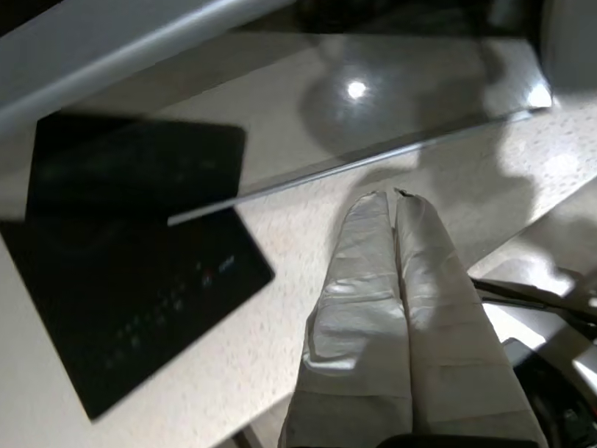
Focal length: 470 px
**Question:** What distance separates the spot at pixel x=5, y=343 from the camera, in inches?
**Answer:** 25.0 inches

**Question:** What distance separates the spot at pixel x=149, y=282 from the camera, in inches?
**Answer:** 20.6 inches

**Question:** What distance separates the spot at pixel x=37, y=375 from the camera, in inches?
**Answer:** 23.9 inches

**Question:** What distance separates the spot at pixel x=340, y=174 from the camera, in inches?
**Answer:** 17.0 inches

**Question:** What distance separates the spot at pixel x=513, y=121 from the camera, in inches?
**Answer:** 14.4 inches

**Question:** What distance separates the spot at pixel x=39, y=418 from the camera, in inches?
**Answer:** 23.9 inches

